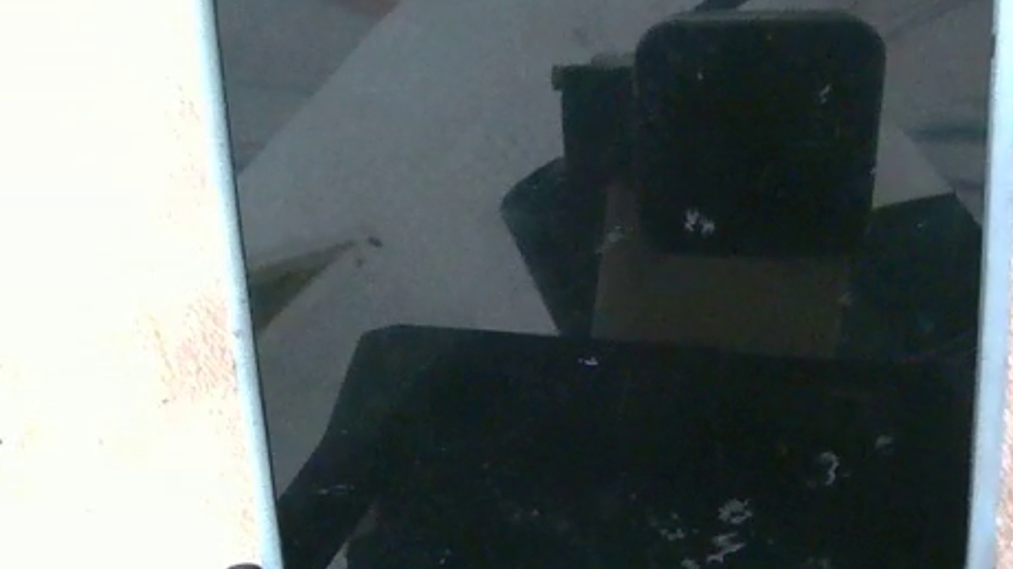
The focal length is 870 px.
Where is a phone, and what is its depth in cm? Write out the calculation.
Position in the image: (625, 110)
Edges: (255, 331), (1005, 331)
Apparent size = 1005 - 255 = 750 px
Actual size ≈ 7.0 cm
Distance = focal length * actual size / apparent size = 870 * 7.0 / 750 = 8.1 cm
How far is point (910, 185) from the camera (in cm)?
7.5
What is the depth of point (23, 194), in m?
0.10
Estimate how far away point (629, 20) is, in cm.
7.4
